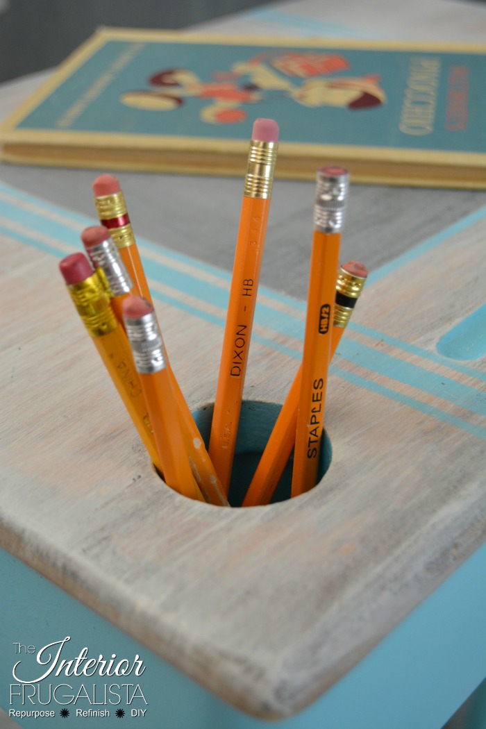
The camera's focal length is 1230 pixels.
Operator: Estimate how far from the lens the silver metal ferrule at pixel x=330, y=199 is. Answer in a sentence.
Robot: In this image, the depth of the silver metal ferrule at pixel x=330, y=199 is roughly 28.6 cm.
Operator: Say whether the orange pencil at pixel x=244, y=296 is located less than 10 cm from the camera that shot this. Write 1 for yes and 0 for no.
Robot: 0
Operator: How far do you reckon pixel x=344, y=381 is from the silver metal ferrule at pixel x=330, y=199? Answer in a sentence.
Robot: The silver metal ferrule at pixel x=330, y=199 lies at a distance from pixel x=344, y=381 of about 9.5 cm.
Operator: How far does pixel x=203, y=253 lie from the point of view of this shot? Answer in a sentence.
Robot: The range from the camera to pixel x=203, y=253 is 45.2 cm.
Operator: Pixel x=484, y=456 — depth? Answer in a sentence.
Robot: The camera is separated from pixel x=484, y=456 by 33.7 cm.
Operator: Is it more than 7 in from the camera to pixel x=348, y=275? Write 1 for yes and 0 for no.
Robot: 1
